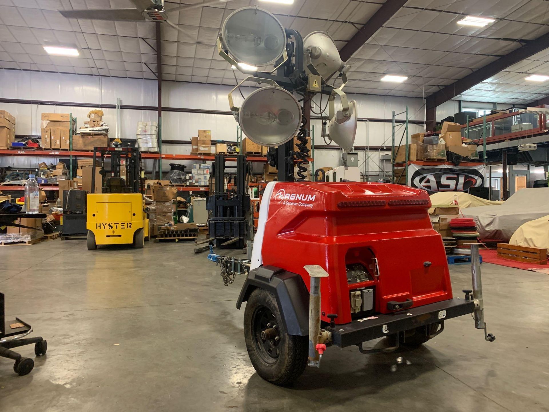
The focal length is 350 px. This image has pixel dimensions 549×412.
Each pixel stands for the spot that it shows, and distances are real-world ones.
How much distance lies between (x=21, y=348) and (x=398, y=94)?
17649mm

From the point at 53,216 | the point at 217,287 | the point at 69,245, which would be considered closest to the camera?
the point at 217,287

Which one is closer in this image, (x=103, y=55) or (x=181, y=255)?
(x=181, y=255)

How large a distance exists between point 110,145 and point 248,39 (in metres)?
12.2

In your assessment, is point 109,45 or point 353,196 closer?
point 353,196

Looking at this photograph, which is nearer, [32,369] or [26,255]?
[32,369]

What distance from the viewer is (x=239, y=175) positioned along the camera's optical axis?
8.30 metres

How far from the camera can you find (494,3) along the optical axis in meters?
9.77

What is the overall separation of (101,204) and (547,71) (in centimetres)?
1771

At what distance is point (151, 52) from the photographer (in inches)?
488

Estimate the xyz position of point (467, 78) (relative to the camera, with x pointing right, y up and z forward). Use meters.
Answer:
(8.30, 5.48, 15.12)

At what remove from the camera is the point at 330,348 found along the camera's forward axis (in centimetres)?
283

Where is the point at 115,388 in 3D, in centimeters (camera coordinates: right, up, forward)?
(-100, -114, 220)

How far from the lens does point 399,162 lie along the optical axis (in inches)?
555

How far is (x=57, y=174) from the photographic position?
1234cm

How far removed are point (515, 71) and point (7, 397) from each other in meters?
18.2

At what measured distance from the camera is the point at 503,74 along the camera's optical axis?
1477 centimetres

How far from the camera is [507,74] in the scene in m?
14.8

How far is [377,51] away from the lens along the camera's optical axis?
1247 cm

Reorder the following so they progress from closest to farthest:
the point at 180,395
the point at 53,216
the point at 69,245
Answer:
the point at 180,395 < the point at 69,245 < the point at 53,216

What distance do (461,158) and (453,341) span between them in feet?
40.9

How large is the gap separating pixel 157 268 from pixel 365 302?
4.67 metres

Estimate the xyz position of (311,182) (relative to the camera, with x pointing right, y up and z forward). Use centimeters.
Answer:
(28, 18, 261)
